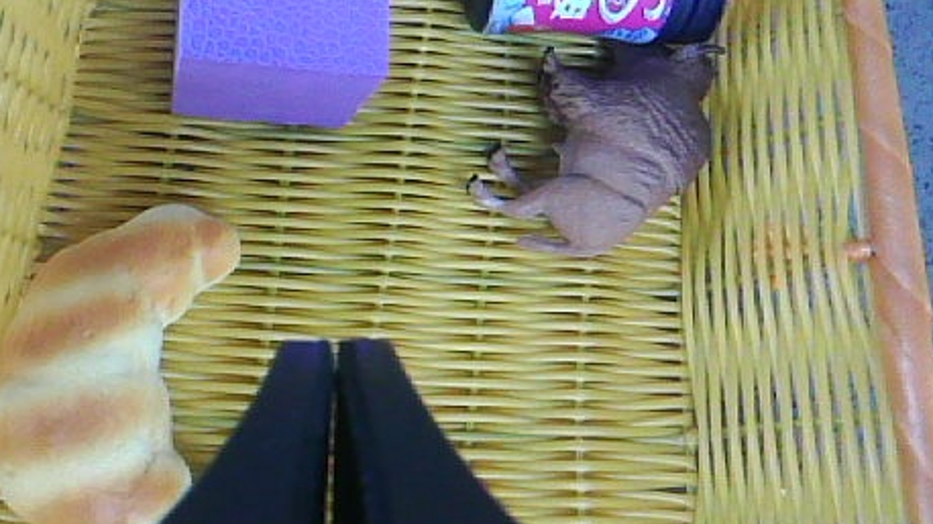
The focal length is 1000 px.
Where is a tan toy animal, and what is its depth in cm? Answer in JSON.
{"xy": [636, 143], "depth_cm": 32.2}
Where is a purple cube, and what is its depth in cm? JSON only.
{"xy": [284, 11], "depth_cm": 28.7}
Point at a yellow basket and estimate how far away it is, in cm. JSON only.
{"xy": [699, 406], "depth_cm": 32.3}
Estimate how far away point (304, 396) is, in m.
0.097
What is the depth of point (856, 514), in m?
0.277
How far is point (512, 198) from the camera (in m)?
0.331
